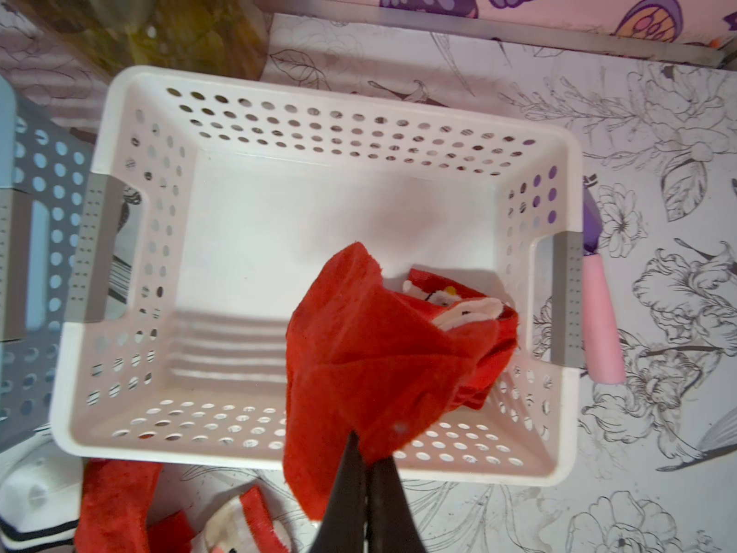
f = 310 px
The depth at the spot at x=667, y=142 is 304 millimeters.
The depth of the spot at x=708, y=163 is 306 millimeters.
Of the spot at x=703, y=378 and the spot at x=430, y=149, the camera is closer to the spot at x=430, y=149.
